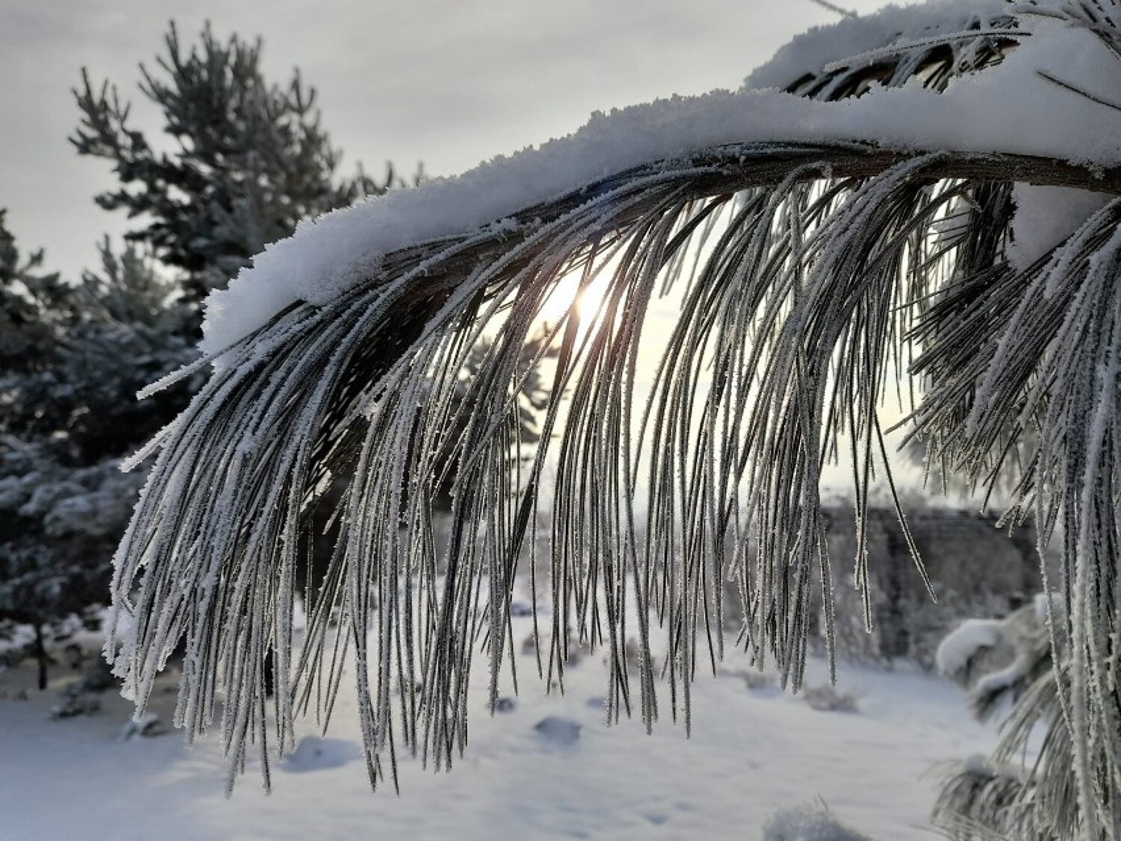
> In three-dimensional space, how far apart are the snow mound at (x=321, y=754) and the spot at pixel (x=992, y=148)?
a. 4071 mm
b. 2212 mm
a. 4071 mm
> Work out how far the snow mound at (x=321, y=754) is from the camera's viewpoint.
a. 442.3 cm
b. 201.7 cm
a. 442.3 cm
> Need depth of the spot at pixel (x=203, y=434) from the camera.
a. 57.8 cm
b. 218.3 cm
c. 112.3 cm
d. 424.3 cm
c. 112.3 cm
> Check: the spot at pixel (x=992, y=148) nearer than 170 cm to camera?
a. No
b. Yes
b. Yes
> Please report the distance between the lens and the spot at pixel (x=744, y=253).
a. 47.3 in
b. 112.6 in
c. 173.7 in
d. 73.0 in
a. 47.3 in
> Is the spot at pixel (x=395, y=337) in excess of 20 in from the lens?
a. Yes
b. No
a. Yes
